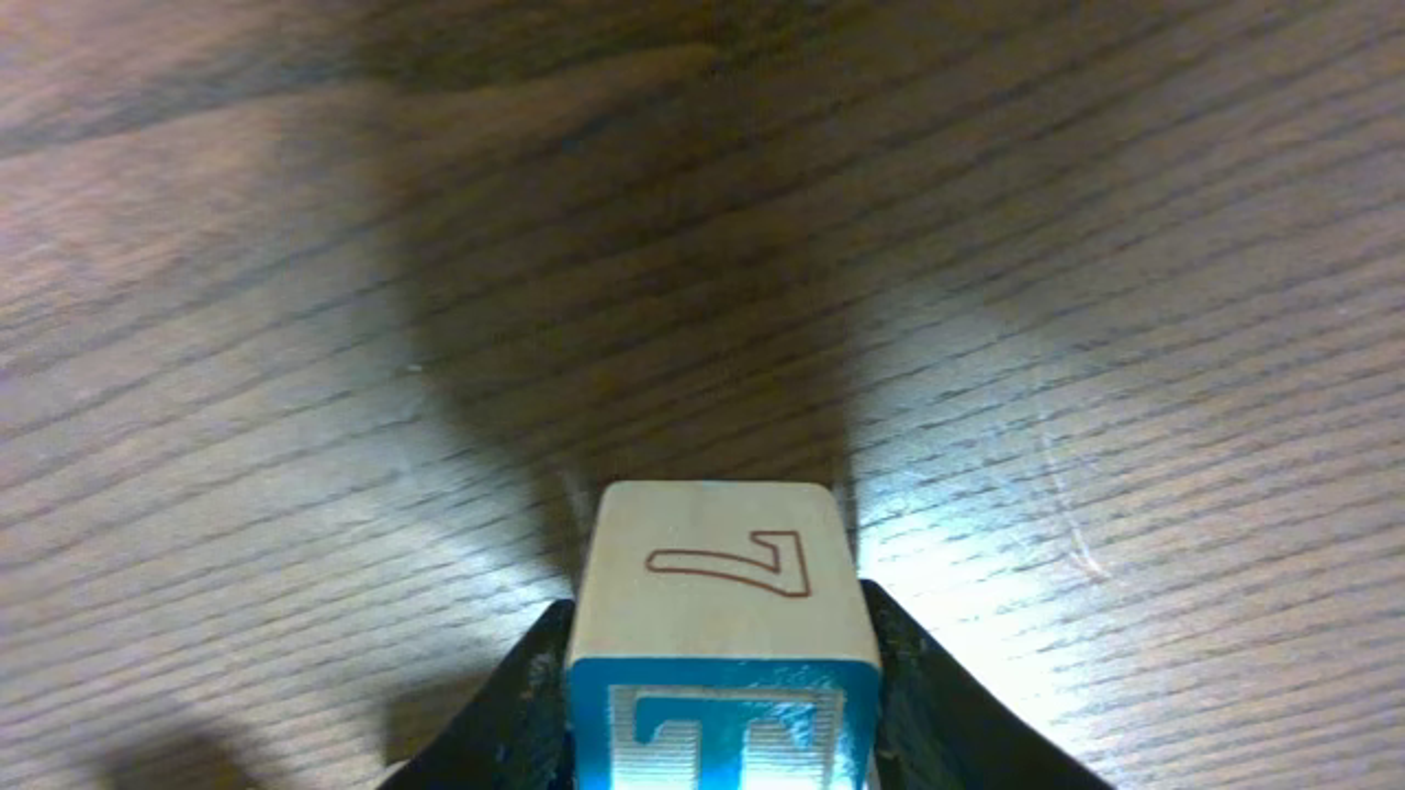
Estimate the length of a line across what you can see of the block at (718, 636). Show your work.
Actual size ≈ 3.1 cm
Endpoints: (571, 636), (872, 636)
Size in the image = 872 − 571 = 301 px
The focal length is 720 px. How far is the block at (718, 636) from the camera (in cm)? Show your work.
Distance = focal length × actual size ÷ size in the image = 720 × 3.1 ÷ 301 = 7.4 cm
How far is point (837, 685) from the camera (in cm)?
7.2
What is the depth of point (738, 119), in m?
0.07
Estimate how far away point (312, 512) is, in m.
0.10
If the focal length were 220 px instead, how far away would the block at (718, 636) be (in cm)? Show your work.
Distance = focal length × actual size ÷ size in the image = 220 × 3.1 ÷ 301 = 2.3 cm
